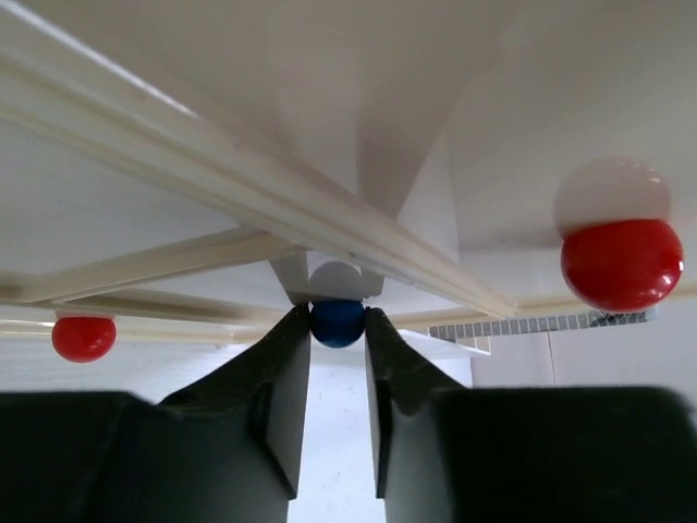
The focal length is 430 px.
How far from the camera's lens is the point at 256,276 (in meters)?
0.104

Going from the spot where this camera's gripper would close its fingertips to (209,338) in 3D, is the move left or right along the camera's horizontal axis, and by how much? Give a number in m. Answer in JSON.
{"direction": "left", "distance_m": 0.073}

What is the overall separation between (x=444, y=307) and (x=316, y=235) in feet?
0.470

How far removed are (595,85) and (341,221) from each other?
0.112 feet

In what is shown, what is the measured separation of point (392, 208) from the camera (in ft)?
0.214

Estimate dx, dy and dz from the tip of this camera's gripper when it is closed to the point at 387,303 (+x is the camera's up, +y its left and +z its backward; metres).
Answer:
(0.002, -0.020, -0.016)

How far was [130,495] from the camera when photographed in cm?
3.8

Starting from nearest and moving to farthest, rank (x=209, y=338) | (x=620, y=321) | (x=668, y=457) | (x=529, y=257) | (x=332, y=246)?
(x=668, y=457) < (x=332, y=246) < (x=529, y=257) < (x=209, y=338) < (x=620, y=321)

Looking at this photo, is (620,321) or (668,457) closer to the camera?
(668,457)

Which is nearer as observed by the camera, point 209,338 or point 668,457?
point 668,457

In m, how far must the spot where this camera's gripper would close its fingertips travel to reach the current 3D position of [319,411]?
0.214

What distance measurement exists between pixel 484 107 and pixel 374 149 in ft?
0.042

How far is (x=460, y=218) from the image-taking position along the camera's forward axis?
0.071 m

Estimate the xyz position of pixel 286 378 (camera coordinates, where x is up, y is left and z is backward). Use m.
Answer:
(-0.025, 0.015, -0.096)

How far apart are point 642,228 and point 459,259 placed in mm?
38

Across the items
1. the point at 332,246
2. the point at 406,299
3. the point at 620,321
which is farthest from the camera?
the point at 620,321

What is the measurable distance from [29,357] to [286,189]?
0.173 metres

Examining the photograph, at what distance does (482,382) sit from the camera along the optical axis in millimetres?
790

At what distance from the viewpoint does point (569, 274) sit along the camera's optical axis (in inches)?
3.02

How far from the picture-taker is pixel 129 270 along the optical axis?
0.265 feet

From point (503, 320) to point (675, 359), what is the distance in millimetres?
482

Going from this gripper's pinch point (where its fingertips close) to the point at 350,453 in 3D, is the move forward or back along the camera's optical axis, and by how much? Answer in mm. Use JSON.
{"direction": "forward", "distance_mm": 220}

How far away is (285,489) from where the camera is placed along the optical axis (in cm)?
9.6

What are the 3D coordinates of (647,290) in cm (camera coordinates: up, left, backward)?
(-0.4, -5.0, -7.1)

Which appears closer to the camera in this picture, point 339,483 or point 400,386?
point 400,386

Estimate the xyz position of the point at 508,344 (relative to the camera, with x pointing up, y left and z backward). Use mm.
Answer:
(-142, -288, -782)

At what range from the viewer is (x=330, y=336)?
0.137 m
